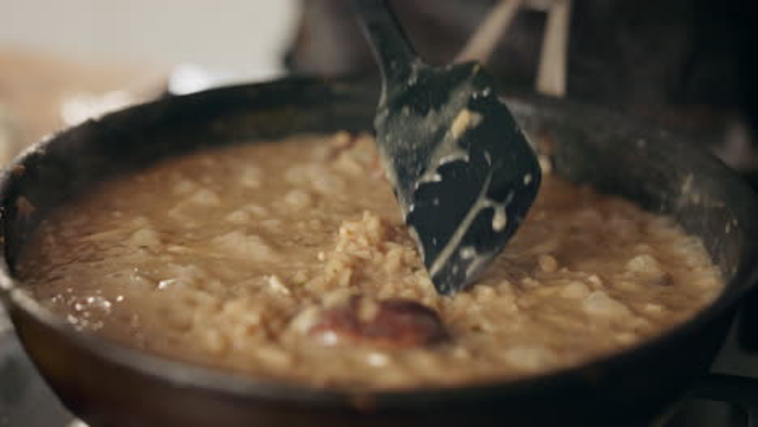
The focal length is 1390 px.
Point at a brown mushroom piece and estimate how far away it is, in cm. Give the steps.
Position in the image: (379, 324)
Edges: (311, 324), (444, 327)
Apparent span = sqrt((444 - 311)**2 + (327 - 324)**2) = 133 px
Real span ~ 4.7 cm
Distance = focal length * real span / apparent span = 1390 * 4.7 / 133 = 49.1 cm
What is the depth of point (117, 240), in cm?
58.3
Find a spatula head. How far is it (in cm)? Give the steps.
Position in the image: (455, 169)
Edges: (436, 68), (475, 279)
Apparent span = sqrt((475 - 436)**2 + (279 - 68)**2) = 215 px
Real span ~ 8.6 cm
Distance = focal length * real span / apparent span = 1390 * 8.6 / 215 = 55.6 cm
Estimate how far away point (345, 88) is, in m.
0.700
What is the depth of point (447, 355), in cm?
48.8
